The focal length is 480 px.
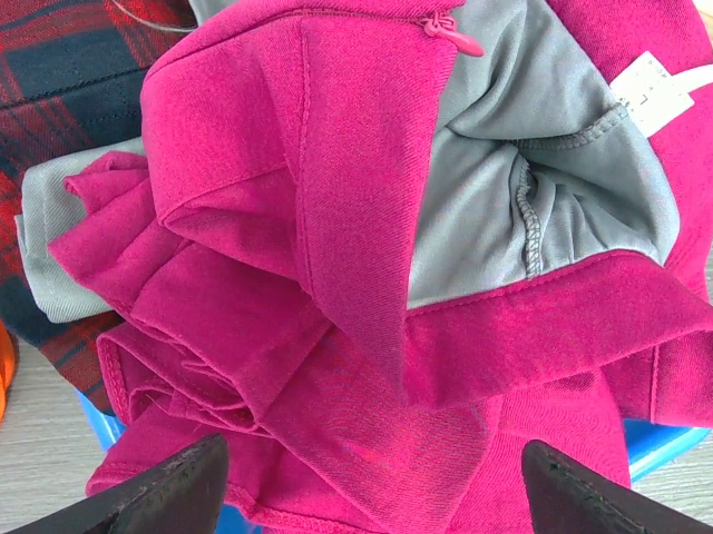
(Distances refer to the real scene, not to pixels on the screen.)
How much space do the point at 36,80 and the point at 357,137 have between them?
0.168 meters

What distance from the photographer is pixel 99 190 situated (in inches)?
8.40

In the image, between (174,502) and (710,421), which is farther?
(710,421)

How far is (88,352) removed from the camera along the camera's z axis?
0.774ft

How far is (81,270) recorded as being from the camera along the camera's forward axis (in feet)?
0.672

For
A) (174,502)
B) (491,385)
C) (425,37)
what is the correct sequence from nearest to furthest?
1. (174,502)
2. (425,37)
3. (491,385)

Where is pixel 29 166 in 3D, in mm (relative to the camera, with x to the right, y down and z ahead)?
(-156, -48, 237)

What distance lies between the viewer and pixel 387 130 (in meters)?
0.123

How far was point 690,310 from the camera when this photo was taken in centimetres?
16.3

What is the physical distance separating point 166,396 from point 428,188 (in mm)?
141

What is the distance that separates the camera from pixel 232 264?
8.06 inches

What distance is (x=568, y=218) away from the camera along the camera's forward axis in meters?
0.192

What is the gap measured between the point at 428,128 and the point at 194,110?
9.0 centimetres

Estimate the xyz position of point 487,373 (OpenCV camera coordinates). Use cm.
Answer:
(4.7, 3.8, 17.1)

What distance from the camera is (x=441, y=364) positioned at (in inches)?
6.99

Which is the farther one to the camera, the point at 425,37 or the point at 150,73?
the point at 150,73

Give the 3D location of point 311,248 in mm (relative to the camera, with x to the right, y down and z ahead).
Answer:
(-13, -6, 147)

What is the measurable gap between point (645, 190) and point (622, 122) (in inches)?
1.14

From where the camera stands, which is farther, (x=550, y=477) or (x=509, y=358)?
(x=509, y=358)

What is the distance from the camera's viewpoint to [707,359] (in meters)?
0.182

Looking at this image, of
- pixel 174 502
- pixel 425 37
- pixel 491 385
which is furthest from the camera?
pixel 491 385

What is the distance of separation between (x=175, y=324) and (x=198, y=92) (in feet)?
0.271

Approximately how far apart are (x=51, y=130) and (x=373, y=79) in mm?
178
